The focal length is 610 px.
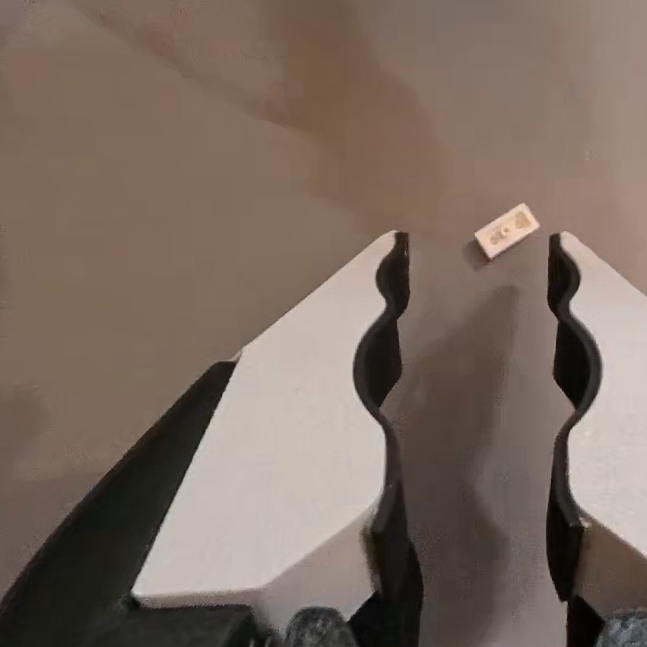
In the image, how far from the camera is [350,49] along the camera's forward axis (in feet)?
0.587

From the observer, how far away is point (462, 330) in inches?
6.34

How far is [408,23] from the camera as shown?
0.175 meters

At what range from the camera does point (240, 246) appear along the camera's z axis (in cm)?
18.2

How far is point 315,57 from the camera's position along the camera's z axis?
18.2 centimetres

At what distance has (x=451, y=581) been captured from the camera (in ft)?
0.508

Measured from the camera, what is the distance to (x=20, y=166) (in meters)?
0.203
